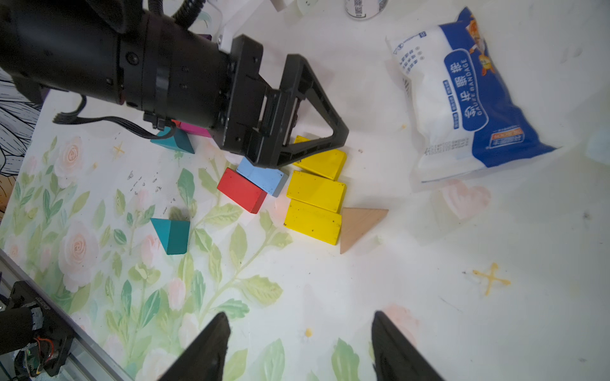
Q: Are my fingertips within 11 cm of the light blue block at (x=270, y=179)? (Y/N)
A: N
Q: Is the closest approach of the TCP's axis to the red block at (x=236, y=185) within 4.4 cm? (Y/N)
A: N
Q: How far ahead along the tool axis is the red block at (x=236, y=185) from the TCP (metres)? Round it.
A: 0.18 m
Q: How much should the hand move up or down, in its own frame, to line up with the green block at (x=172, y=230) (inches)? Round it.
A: 3 in down
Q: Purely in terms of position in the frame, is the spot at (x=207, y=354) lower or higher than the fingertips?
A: lower
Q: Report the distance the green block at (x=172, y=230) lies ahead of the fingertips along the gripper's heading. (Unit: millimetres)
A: 164 mm
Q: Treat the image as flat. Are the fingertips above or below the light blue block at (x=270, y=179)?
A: below
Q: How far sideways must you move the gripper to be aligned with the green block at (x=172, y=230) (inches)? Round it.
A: 6 in left
